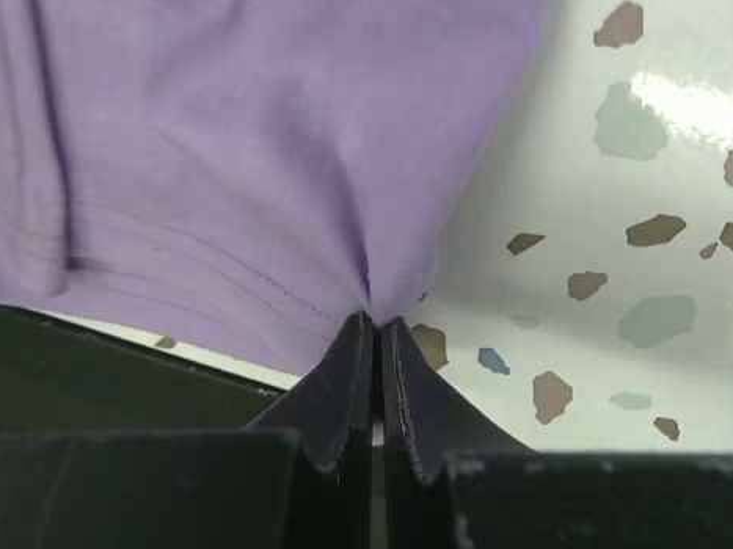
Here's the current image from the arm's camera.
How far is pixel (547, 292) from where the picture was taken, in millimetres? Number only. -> 168
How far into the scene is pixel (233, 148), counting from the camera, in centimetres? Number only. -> 15.7
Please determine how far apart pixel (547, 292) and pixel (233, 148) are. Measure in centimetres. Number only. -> 9.2
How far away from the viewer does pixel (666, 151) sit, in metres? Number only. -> 0.140
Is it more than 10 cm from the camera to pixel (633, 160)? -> yes
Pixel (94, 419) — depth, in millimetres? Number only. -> 242
